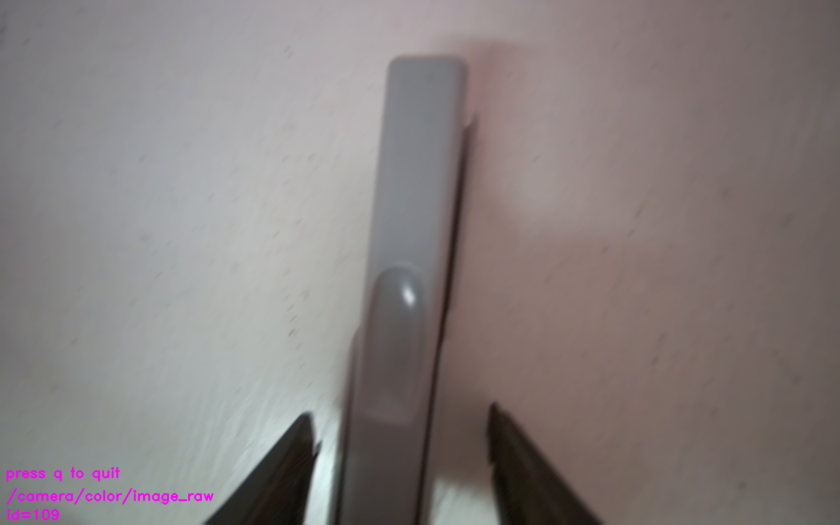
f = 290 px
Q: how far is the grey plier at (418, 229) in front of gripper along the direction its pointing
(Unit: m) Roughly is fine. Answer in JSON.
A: {"answer_m": 0.01}
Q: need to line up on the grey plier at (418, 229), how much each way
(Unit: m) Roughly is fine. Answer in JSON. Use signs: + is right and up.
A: {"right_m": 0.00, "up_m": 0.06}
